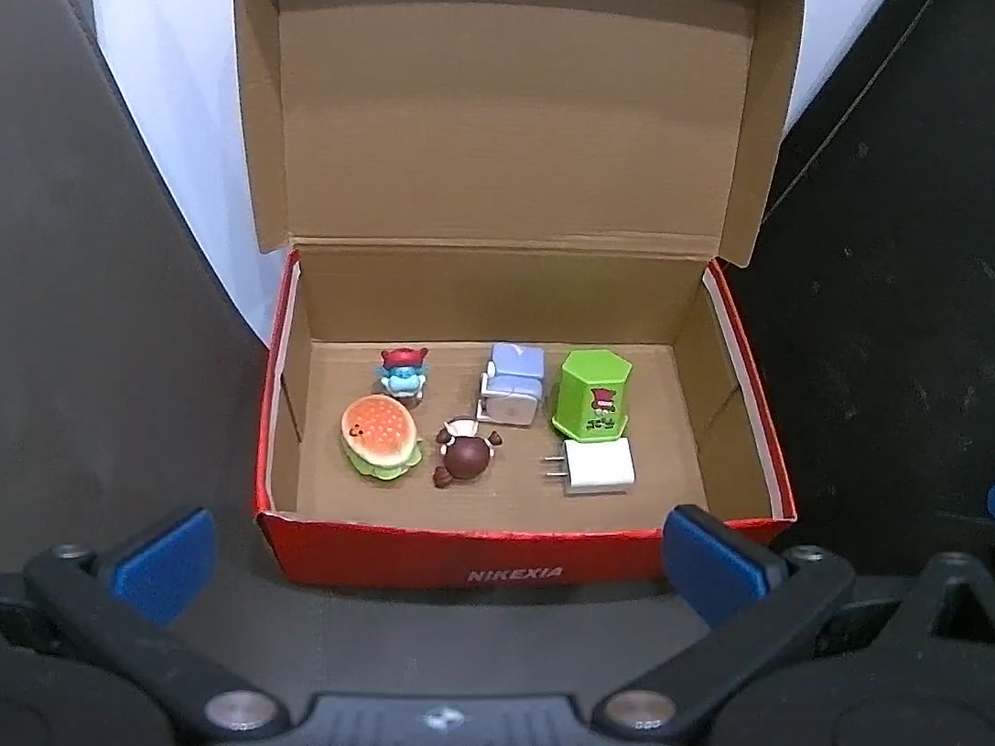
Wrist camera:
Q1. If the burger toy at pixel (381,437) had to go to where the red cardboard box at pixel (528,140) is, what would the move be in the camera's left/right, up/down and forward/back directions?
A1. 3.8 inches to the right, 7.5 inches up, 2.2 inches back

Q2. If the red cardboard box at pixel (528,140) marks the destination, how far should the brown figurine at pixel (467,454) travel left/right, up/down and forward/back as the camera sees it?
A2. 1.4 inches to the right, 7.9 inches up, 2.0 inches back

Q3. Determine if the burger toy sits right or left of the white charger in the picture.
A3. Left

